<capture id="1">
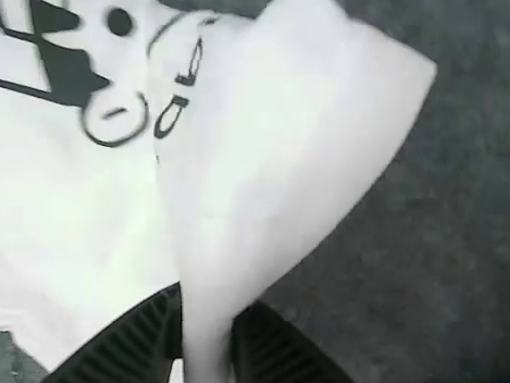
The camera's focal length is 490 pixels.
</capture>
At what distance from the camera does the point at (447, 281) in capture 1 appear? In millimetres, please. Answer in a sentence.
The camera is 221 mm from the point at (447, 281) in capture 1.
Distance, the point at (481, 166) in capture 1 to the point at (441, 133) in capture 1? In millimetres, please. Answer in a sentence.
They're about 23 mm apart.
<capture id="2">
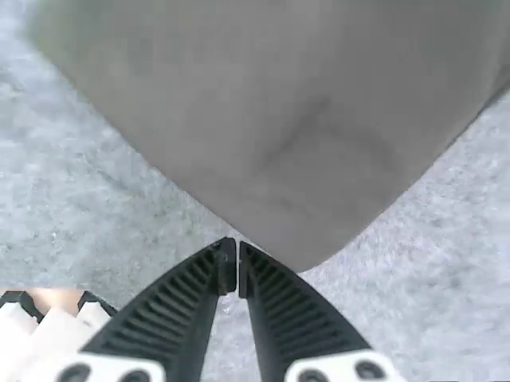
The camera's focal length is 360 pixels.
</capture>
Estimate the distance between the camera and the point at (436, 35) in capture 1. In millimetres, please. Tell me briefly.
Roughly 208 mm from the viewpoint.
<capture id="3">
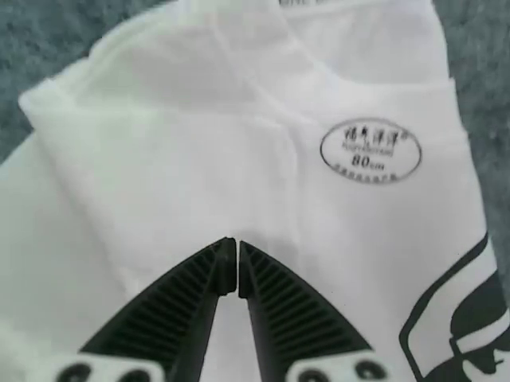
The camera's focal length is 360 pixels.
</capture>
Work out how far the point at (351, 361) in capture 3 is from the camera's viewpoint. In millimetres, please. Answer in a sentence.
The camera is 74 mm from the point at (351, 361) in capture 3.
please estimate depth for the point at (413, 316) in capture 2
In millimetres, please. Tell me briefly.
Close to 272 mm.
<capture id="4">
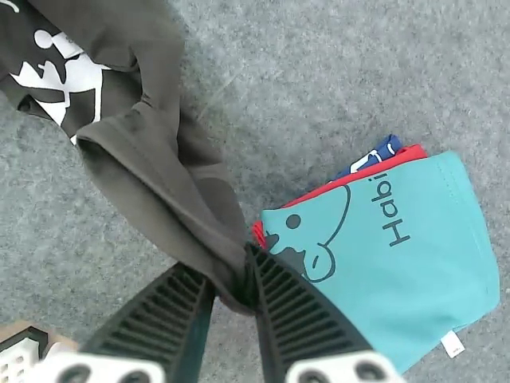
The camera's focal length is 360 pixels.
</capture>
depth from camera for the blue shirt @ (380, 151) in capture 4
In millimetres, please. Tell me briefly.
Close to 304 mm.
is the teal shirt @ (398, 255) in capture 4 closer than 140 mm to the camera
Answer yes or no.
No
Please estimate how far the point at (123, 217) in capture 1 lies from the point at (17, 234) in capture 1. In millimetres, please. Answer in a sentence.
That's roughly 44 mm.
